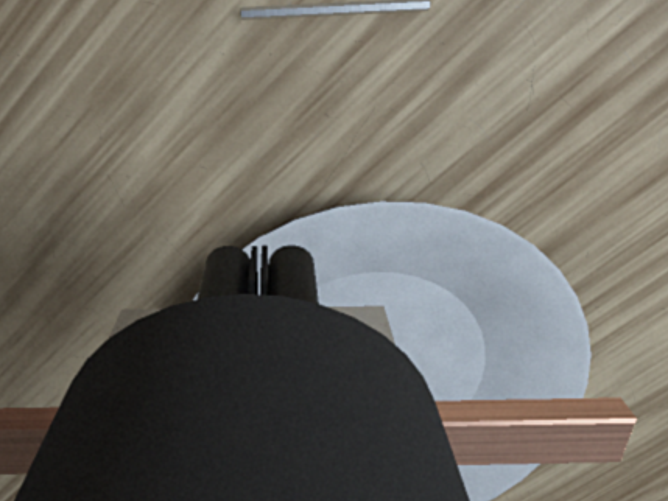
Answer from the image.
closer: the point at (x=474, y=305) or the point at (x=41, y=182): The point at (x=41, y=182).
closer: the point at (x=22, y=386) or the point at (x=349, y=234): The point at (x=349, y=234).
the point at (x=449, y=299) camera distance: 0.272 metres.
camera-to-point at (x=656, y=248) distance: 0.272 metres.
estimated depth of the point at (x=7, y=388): 0.284 metres.
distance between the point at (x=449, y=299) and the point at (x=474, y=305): 0.012 metres.
